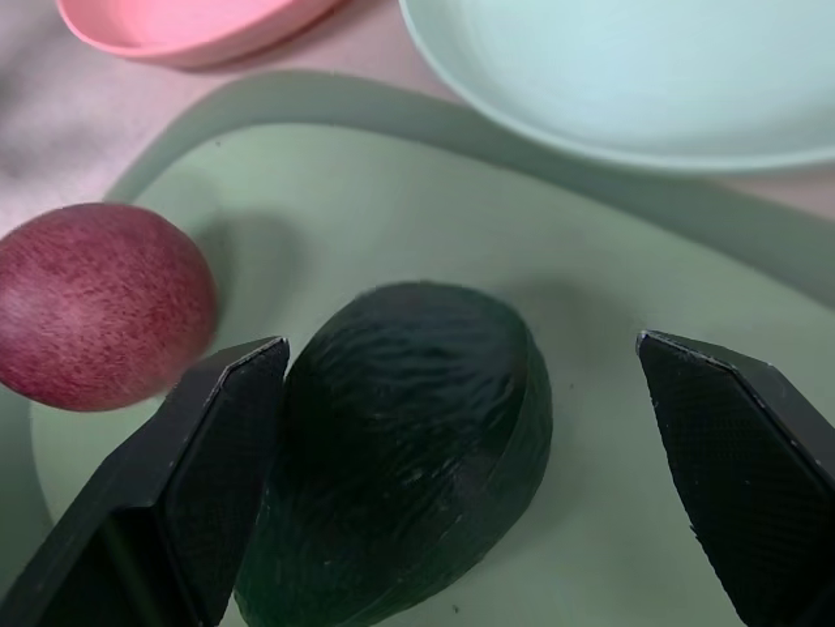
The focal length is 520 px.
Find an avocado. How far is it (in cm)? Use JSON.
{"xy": [415, 425], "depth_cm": 8.4}
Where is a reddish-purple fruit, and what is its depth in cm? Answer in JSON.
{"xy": [108, 299], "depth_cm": 12.4}
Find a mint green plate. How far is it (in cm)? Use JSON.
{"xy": [308, 214], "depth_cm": 17.0}
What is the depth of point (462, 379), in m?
0.086
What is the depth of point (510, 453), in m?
0.084
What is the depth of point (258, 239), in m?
0.174
